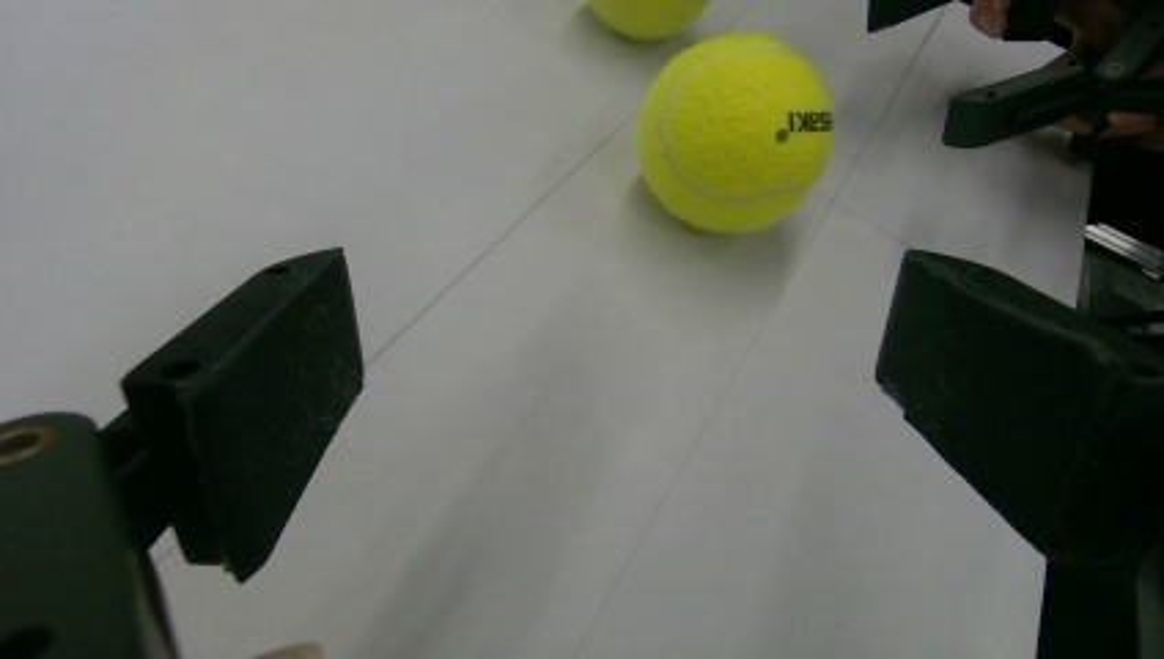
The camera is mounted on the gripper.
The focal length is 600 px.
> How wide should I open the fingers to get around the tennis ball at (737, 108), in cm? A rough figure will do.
Somewhere near 6 centimetres.
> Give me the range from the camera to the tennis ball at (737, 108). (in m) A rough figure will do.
Roughly 0.18 metres.
